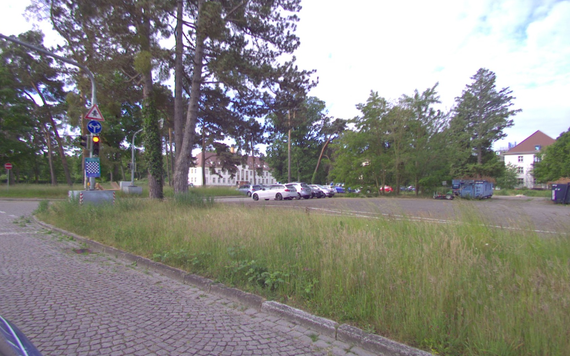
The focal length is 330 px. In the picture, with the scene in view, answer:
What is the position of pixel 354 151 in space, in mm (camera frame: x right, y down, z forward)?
(7473, -2747, 35417)

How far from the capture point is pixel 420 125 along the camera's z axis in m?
29.7

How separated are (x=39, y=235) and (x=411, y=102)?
29903 mm

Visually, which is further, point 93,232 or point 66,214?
point 66,214

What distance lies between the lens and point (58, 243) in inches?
338

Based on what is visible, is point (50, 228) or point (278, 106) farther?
point (278, 106)

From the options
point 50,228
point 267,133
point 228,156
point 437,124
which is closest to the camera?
point 50,228

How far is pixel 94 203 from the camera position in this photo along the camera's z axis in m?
11.5

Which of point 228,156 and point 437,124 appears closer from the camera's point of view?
point 437,124

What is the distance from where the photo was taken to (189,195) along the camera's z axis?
1422cm

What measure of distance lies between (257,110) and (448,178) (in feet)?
59.7

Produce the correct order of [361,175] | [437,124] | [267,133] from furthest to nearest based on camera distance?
[361,175], [437,124], [267,133]

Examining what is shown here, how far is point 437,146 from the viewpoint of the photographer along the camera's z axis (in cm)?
2809

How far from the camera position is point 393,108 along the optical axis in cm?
3219

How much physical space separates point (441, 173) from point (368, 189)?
6.43 metres

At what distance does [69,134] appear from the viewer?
3250 cm

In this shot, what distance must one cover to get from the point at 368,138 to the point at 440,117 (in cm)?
648

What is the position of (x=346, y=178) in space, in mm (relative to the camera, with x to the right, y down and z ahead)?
(6369, 92, 34370)

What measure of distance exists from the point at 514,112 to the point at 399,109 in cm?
6117

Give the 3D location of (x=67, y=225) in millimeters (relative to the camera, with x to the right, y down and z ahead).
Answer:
(-6808, 1458, 10145)

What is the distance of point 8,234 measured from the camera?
9461 mm

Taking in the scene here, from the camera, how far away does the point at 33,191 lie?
103 feet

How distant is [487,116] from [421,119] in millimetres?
60463
